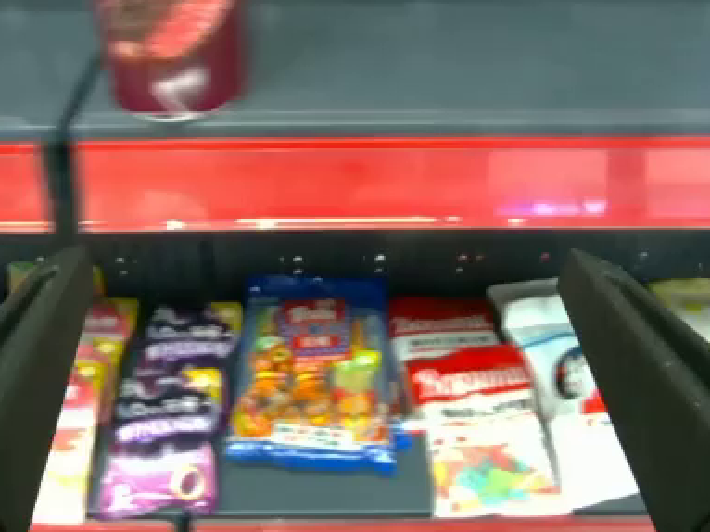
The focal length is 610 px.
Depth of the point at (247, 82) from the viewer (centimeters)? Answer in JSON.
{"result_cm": 29.3}
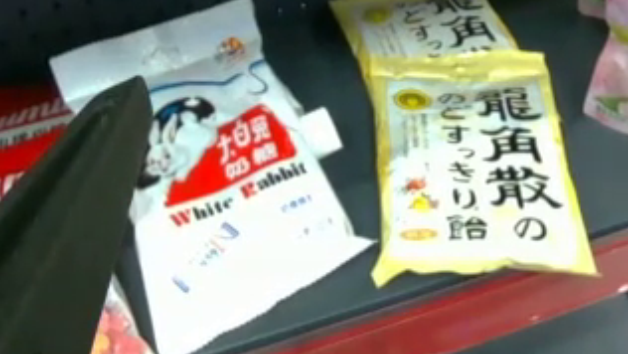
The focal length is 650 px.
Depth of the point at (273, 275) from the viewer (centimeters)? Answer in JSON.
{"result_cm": 38.6}
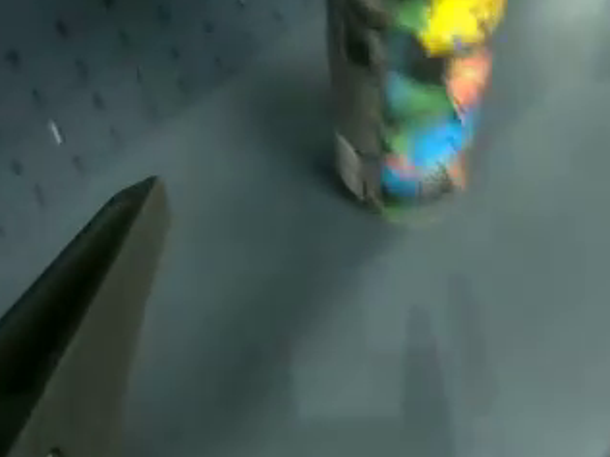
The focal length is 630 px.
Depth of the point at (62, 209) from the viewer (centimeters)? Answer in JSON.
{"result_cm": 34.1}
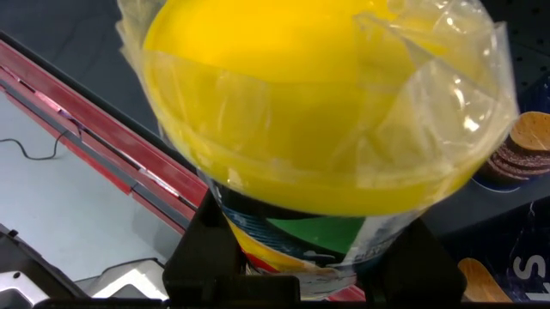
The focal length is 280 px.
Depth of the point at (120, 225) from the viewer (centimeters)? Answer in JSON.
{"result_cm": 111.2}
